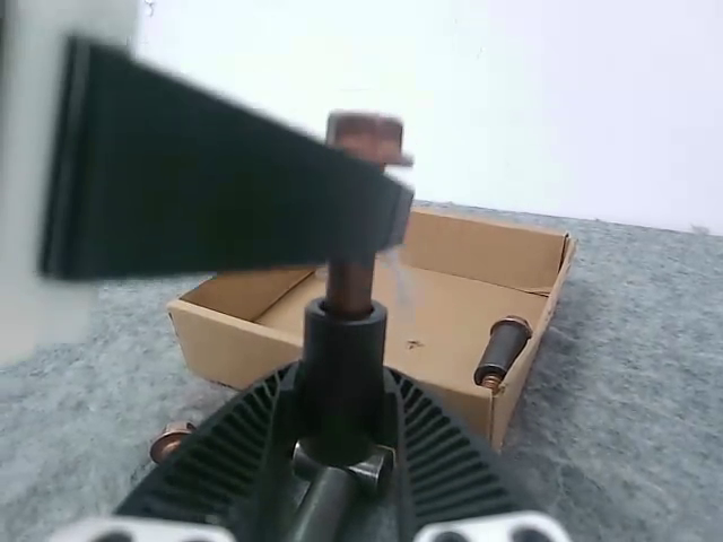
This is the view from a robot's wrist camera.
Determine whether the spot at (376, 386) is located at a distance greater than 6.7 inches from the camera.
no
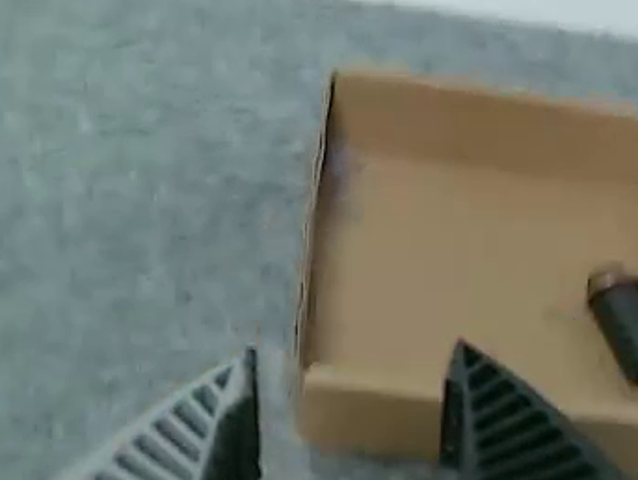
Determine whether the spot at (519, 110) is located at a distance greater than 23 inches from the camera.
no
